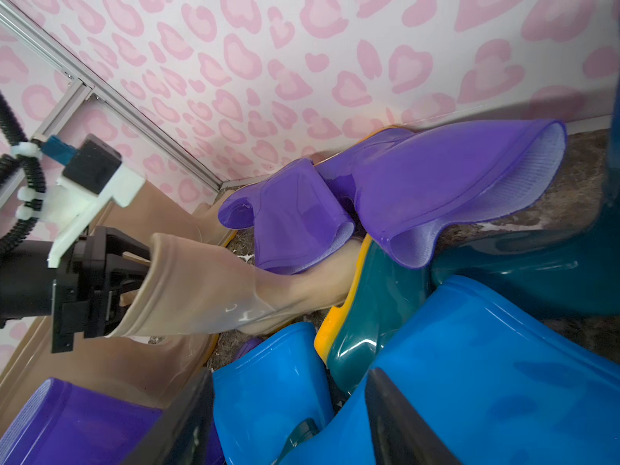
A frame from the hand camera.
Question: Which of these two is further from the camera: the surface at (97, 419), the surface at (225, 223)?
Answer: the surface at (225, 223)

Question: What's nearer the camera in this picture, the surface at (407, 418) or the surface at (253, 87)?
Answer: the surface at (407, 418)

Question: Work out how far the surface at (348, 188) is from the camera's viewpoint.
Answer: 39 centimetres

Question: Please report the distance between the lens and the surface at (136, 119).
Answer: 64 centimetres

